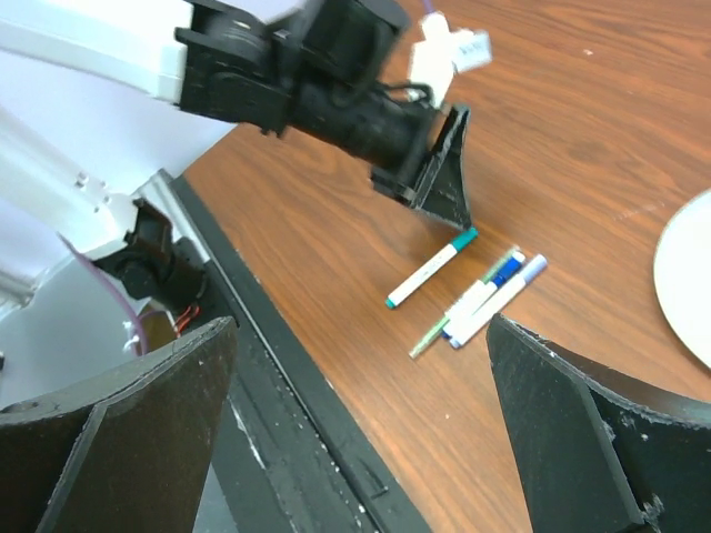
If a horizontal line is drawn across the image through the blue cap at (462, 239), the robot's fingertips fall below it.
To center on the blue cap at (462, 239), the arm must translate right.
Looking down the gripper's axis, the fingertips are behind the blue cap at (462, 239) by 24.0 cm.
